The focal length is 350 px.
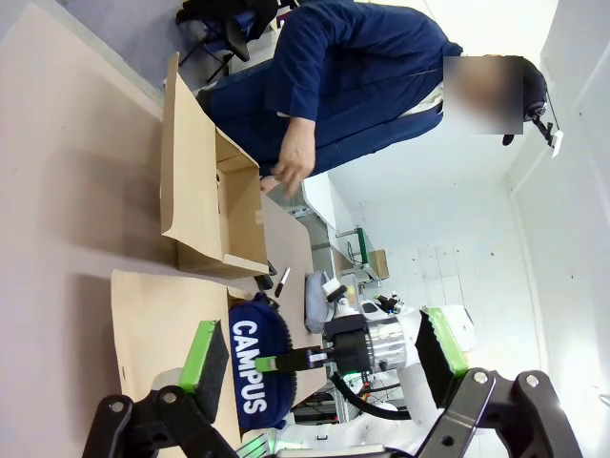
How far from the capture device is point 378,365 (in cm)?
48.3

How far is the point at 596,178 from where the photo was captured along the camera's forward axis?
205.6cm

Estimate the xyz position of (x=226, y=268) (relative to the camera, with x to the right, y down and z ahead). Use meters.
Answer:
(-0.130, 0.057, 0.559)

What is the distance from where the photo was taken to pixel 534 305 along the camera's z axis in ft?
10.110

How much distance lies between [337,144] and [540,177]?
3.120m

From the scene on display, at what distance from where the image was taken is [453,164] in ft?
11.296

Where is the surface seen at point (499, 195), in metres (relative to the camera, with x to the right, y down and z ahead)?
(2.297, -0.458, 3.615)

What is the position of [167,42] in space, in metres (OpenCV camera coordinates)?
(-0.846, -1.176, 1.783)

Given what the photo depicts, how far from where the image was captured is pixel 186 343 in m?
0.394

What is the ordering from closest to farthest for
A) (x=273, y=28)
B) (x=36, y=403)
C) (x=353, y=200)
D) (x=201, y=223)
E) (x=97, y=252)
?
(x=36, y=403)
(x=97, y=252)
(x=201, y=223)
(x=273, y=28)
(x=353, y=200)

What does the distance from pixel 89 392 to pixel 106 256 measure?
171 mm

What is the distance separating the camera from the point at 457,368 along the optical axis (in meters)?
0.096

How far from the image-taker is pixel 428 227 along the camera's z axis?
12.231 ft

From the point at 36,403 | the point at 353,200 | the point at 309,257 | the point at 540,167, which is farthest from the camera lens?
the point at 353,200

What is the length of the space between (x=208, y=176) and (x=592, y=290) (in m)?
3.154

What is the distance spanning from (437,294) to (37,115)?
144.87 inches

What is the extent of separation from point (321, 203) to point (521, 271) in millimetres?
2807

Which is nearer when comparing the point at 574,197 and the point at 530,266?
the point at 574,197

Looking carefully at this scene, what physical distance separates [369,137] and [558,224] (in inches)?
115.39

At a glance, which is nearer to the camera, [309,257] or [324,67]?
[324,67]

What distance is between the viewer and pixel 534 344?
116.13 inches

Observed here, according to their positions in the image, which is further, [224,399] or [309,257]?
[309,257]

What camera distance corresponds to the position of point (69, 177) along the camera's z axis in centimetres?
34.3
